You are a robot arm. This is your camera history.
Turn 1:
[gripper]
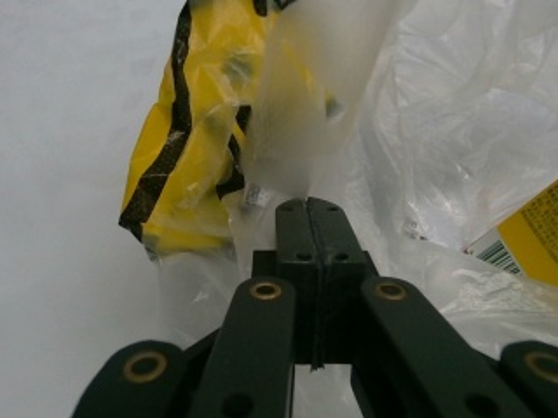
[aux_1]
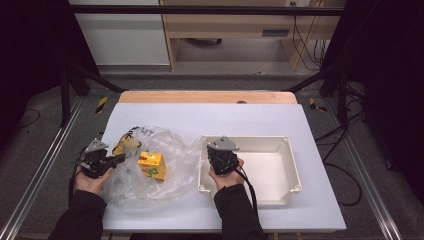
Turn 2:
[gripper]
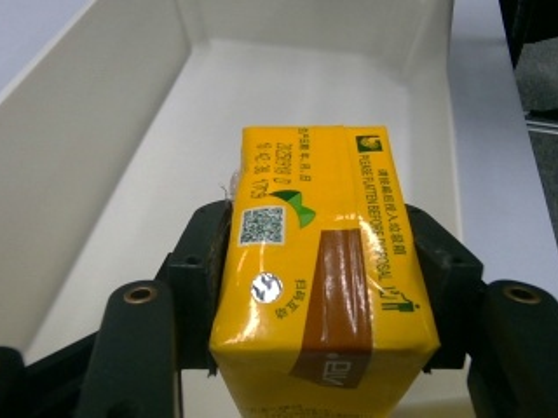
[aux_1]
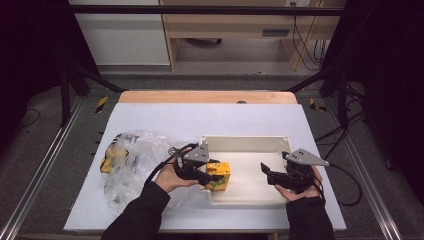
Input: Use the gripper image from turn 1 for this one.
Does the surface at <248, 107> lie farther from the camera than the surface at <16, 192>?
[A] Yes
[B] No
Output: B
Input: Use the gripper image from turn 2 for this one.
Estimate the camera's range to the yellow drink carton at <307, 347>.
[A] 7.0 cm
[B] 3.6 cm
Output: A
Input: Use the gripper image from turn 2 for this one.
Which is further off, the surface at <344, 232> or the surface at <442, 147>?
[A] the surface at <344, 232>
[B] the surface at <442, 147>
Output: B
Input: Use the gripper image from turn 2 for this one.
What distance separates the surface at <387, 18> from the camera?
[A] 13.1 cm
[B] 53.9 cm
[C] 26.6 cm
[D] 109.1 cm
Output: C
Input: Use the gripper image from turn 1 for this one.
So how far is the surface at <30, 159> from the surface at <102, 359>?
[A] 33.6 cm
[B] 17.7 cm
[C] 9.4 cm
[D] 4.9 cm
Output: C
